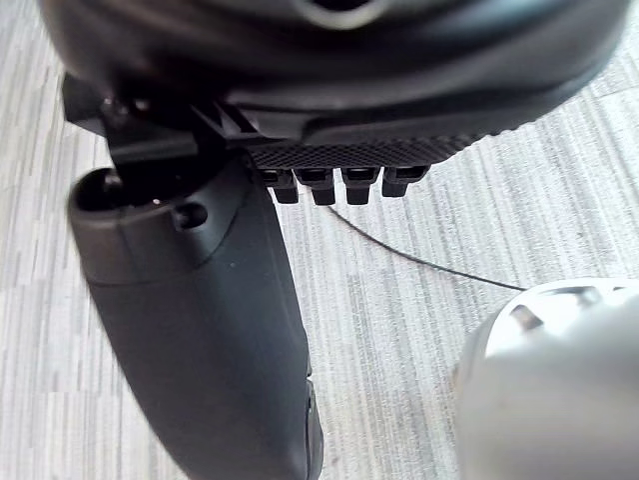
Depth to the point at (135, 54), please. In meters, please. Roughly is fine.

0.04 meters.

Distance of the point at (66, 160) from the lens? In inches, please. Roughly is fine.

42 inches.

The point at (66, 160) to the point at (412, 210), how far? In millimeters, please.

1208 millimeters.

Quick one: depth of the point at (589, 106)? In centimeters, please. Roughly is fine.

52 centimeters.

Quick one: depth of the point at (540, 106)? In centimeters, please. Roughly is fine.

6 centimeters.

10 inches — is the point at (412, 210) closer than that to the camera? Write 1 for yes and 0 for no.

0

